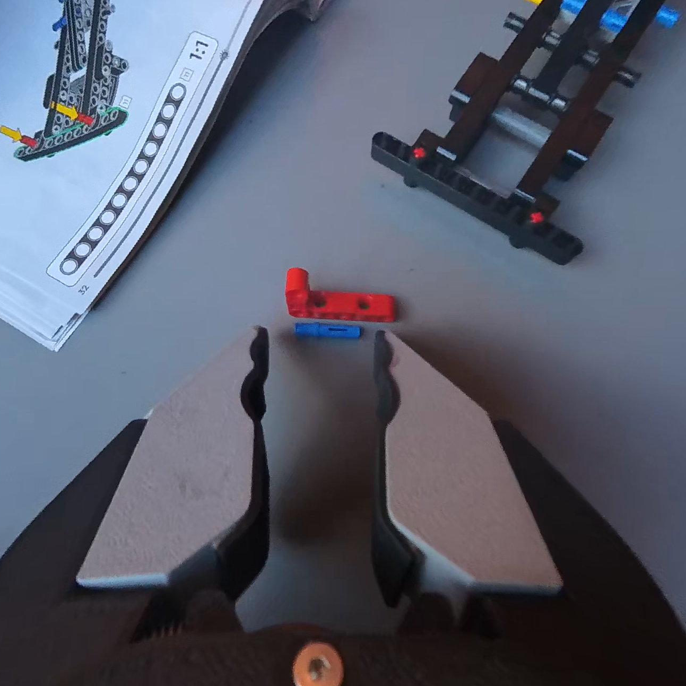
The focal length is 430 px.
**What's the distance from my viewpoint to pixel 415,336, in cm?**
Close to 16.3 cm.

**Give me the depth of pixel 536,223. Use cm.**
Roughly 15.7 cm from the viewpoint.

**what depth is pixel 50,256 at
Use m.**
Roughly 0.163 m.

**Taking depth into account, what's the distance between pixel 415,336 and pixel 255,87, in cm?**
Best guess: 13.4 cm.

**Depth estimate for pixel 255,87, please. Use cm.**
19.8 cm.

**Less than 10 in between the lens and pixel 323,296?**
Yes

